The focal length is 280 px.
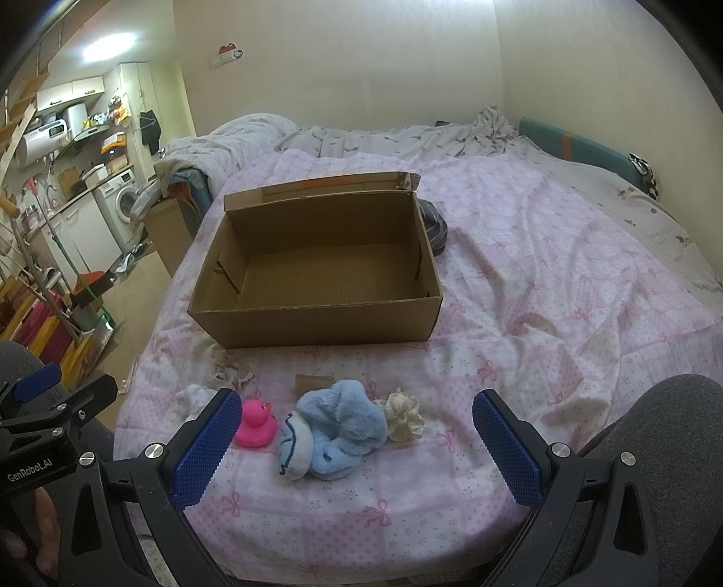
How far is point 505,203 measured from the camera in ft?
1.879

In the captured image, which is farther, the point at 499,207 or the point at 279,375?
the point at 499,207

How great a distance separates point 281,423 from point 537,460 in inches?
10.04

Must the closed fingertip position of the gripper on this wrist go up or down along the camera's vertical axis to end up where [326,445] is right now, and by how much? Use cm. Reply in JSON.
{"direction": "down", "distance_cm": 7.5}

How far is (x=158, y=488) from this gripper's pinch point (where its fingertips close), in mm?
99

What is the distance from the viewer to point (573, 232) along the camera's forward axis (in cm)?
44.4

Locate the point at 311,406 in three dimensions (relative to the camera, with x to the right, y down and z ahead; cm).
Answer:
(-4.1, 8.0, 22.7)

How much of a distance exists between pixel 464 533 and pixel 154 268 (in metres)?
2.236

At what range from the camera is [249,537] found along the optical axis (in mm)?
167

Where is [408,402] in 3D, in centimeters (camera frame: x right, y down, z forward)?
(4.2, 7.7, 22.6)

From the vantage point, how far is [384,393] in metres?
0.276

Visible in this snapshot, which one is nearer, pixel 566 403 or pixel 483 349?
pixel 566 403

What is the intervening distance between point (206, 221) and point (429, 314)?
568mm

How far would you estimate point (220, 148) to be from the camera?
0.688 m

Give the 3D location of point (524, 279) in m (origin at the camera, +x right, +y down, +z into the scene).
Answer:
(0.245, -0.050, 0.358)

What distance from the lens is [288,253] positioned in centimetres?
44.2

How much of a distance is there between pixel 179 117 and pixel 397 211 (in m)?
3.942

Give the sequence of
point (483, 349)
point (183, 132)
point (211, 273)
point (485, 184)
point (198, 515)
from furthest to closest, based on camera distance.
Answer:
1. point (183, 132)
2. point (485, 184)
3. point (211, 273)
4. point (483, 349)
5. point (198, 515)

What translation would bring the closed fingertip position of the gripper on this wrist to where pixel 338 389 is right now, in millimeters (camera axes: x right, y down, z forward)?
(-19, 29, 102)

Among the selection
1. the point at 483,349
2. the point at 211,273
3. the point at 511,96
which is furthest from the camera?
the point at 511,96

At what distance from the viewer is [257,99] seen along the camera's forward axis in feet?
4.225

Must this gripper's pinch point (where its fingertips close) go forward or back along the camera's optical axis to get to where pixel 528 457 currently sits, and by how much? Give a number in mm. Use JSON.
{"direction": "back", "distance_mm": 68}

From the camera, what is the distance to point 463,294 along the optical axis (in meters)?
0.382

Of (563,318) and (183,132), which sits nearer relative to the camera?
(563,318)

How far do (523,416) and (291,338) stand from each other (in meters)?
0.275

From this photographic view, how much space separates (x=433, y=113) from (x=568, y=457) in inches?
76.05

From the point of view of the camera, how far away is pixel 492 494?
7.19 inches
